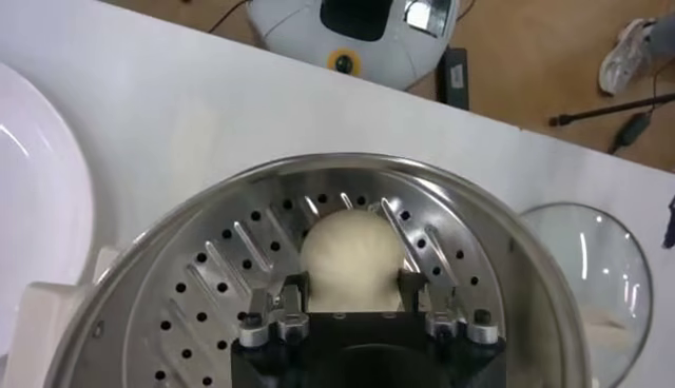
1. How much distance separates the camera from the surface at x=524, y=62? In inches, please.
approx. 47.5 in
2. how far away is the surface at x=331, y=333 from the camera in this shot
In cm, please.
approx. 15.1 cm
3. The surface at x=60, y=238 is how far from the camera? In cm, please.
approx. 33.6 cm
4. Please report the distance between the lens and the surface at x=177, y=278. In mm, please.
approx. 233 mm
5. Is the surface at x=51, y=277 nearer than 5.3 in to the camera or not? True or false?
false
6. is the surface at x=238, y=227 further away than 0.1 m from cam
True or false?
true
